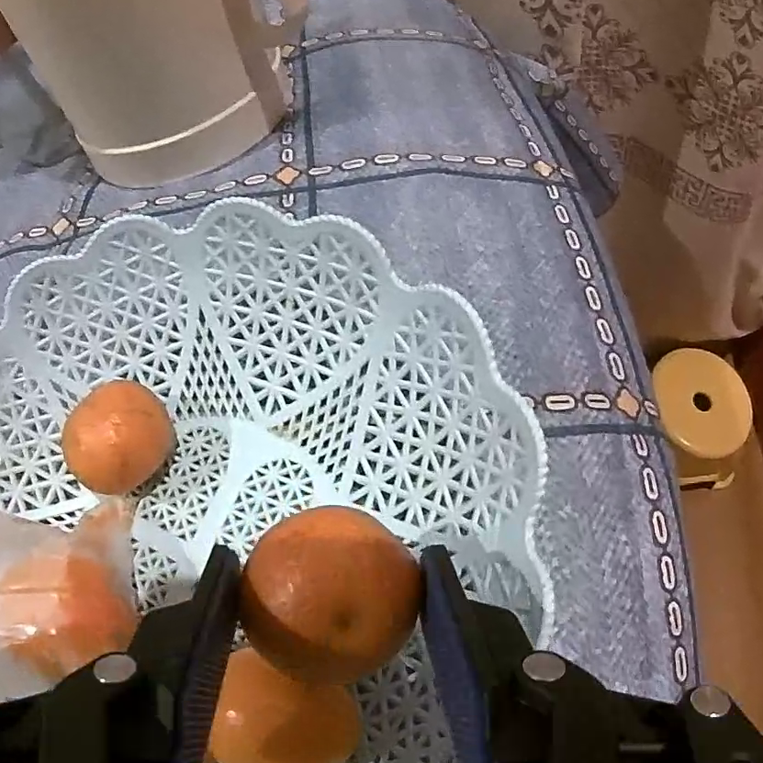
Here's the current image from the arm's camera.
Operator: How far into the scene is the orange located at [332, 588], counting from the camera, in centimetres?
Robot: ~10.6 cm
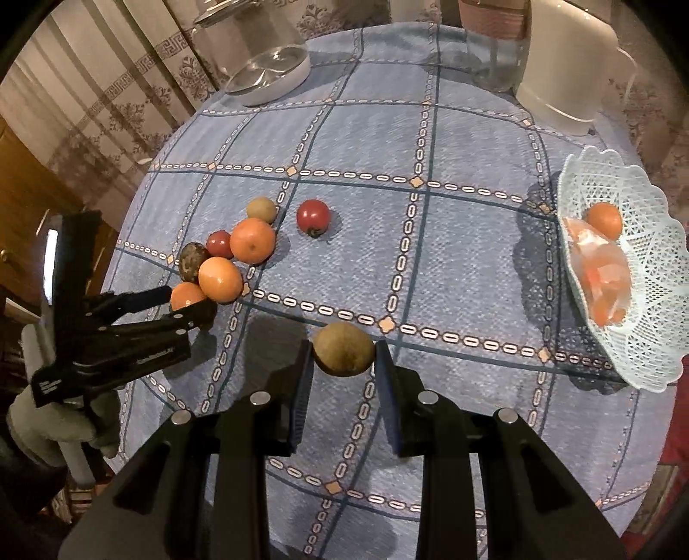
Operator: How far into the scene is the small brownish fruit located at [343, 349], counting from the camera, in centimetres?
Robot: ~11.4 cm
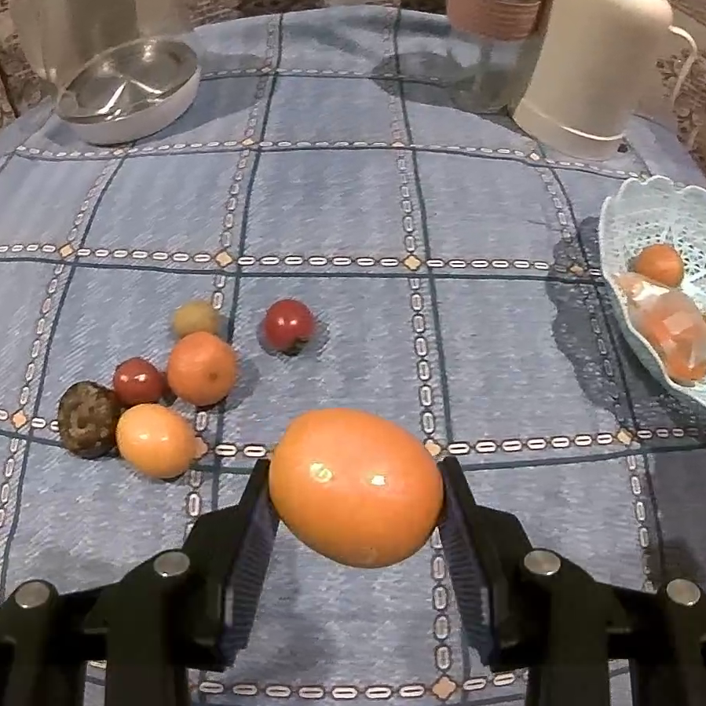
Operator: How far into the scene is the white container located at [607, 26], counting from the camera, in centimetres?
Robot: ~29.3 cm
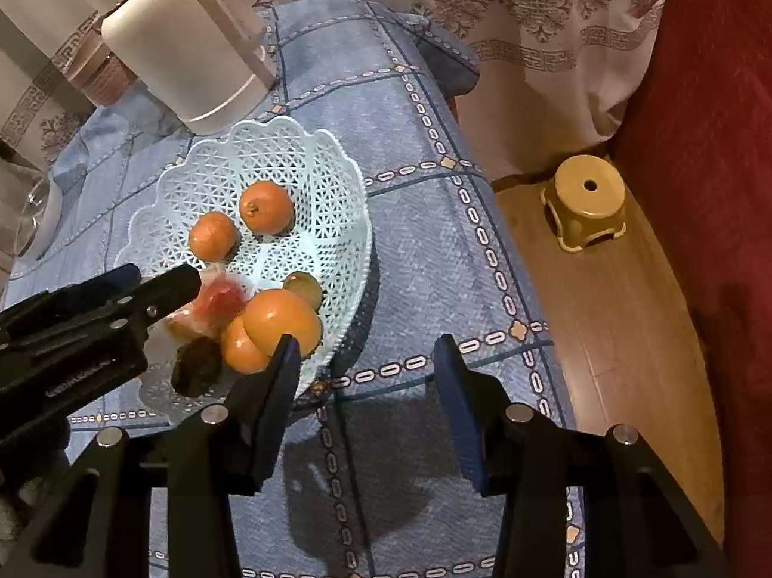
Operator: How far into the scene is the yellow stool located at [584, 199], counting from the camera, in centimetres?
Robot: ~77.7 cm
